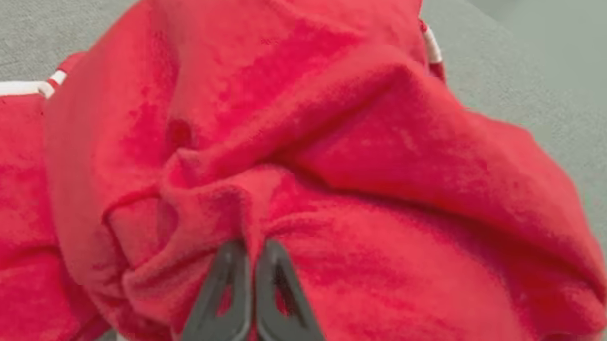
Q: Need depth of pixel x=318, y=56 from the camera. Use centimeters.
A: 12.8 centimeters
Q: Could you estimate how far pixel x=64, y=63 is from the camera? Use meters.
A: 0.230 meters
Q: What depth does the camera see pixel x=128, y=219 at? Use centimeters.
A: 11.4 centimeters
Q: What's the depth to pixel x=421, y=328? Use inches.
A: 4.5 inches
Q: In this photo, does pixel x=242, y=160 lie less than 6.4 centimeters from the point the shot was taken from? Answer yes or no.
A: no
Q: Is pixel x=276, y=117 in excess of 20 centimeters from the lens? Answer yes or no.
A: no
